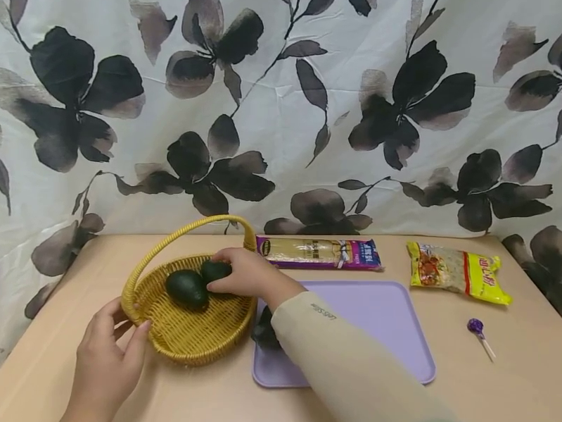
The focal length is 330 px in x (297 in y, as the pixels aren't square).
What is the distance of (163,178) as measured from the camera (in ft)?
2.30

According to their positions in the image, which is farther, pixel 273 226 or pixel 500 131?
pixel 273 226

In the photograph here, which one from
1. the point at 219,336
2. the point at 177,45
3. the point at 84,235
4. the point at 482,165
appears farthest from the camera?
the point at 84,235

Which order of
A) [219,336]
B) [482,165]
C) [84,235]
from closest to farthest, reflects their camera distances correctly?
[219,336] < [482,165] < [84,235]

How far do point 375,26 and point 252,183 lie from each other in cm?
38.1

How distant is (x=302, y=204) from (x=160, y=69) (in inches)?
15.83

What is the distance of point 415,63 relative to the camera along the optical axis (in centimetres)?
53.5

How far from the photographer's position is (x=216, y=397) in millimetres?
519

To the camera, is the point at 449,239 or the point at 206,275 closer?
the point at 206,275

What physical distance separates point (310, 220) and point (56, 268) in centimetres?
51.7

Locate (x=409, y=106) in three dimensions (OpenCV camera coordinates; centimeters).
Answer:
(24.1, -21.8, 59.3)

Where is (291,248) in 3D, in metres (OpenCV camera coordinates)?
(0.024, 0.092, 0.740)

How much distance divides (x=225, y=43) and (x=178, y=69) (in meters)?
0.09

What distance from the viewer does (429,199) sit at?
73.5cm

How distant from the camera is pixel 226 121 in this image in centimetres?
61.6

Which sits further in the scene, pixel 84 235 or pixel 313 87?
pixel 84 235

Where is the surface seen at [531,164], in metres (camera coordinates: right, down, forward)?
(0.494, -0.102, 0.612)

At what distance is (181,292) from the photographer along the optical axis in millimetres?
616

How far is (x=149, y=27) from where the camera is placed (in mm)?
507

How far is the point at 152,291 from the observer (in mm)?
636

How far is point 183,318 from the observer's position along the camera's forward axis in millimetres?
620

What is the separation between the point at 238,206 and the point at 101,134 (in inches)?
11.84

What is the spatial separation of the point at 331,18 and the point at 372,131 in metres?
0.23
